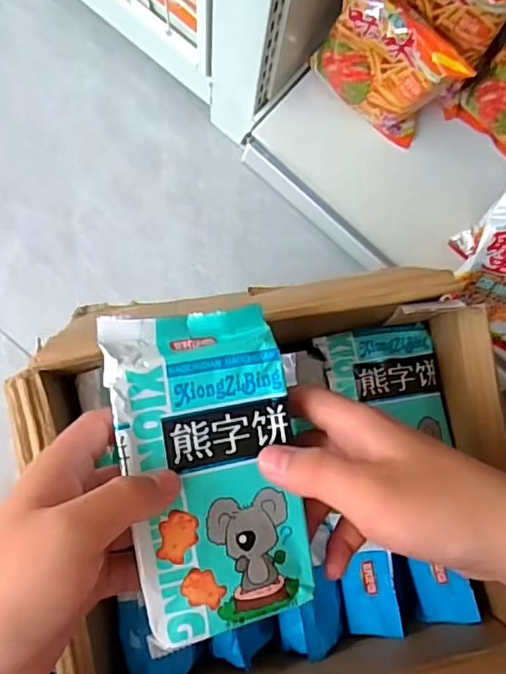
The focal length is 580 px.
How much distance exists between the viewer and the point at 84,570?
0.23 m

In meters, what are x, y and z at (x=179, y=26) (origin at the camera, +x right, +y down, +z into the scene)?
(-0.074, -0.315, 0.609)

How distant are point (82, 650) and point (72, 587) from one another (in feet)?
0.45

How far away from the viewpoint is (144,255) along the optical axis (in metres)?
0.71

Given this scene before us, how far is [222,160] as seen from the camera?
0.76m

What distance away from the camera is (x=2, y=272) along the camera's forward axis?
0.69 metres

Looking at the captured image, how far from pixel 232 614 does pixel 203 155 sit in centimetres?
59.9

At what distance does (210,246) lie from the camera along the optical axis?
2.391ft

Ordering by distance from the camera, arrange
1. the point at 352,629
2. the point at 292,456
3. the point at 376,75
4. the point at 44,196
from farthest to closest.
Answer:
the point at 44,196 > the point at 376,75 > the point at 352,629 > the point at 292,456

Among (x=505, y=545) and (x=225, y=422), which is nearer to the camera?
(x=505, y=545)

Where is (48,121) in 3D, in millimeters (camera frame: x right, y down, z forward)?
(-243, -255, 715)

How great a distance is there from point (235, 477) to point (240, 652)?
0.15 meters

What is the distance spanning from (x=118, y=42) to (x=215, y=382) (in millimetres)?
608

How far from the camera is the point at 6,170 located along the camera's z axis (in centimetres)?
70.7

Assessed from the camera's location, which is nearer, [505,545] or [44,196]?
[505,545]

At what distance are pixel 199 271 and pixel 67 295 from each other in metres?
0.16

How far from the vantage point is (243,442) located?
29.3 centimetres

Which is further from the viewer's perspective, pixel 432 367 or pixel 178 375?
pixel 432 367

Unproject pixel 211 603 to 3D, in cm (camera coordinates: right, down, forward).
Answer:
(-2.0, 12.8, 27.5)

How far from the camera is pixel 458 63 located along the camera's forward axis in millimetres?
506

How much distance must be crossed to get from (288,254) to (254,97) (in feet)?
0.70

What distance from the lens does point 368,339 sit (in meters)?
0.41

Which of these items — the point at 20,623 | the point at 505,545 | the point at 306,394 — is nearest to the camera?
the point at 20,623
